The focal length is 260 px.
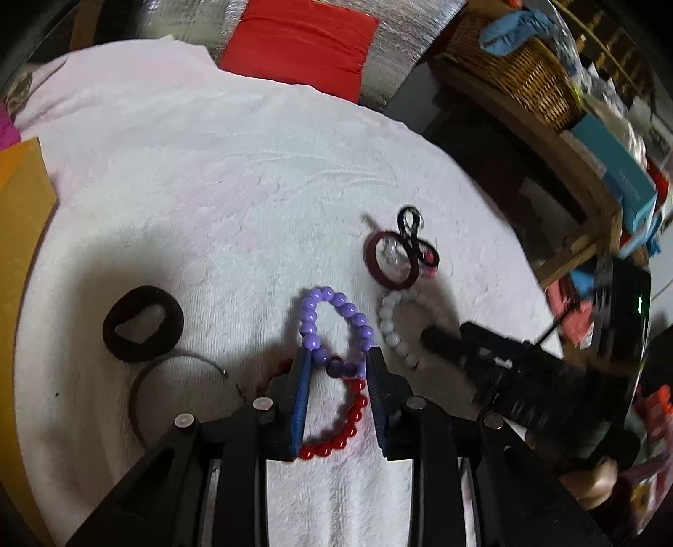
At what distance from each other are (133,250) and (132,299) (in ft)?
0.130

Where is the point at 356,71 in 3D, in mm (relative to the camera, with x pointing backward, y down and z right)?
(-532, -608, 56)

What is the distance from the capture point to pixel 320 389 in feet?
0.442

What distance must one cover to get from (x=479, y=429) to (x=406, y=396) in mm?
30

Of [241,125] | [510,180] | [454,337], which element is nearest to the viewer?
[454,337]

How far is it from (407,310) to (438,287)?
0.189 ft

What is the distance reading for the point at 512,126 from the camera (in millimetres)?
435

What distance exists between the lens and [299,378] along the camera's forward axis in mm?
99

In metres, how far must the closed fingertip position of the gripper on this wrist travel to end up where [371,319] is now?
0.052

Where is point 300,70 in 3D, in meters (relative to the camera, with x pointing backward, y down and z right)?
(-0.469, -0.547, -0.090)

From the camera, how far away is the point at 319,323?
0.511 ft

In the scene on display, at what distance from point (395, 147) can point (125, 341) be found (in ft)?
1.464

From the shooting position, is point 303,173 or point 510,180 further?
point 510,180

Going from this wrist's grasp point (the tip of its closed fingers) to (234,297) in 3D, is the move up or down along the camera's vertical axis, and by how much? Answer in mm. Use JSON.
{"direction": "up", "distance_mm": 30}

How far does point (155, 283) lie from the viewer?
125mm

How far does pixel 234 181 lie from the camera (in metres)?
0.186

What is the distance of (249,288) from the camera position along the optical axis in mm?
149

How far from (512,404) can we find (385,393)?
76 millimetres

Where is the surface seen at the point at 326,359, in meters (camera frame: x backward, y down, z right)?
(-0.140, 0.039, -0.005)

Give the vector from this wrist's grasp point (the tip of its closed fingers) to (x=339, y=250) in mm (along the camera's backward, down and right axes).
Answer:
(-63, -64, 3)

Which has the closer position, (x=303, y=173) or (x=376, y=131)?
(x=303, y=173)

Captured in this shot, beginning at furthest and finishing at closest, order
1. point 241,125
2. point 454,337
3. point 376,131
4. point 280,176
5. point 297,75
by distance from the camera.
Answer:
point 297,75
point 376,131
point 241,125
point 280,176
point 454,337

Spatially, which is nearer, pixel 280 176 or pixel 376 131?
pixel 280 176

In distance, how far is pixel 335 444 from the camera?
0.384ft

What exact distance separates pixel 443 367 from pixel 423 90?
3.360 feet

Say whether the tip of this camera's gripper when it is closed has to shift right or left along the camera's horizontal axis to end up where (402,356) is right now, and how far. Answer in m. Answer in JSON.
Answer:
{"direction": "right", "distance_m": 0.046}

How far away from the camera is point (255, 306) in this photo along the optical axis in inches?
5.70
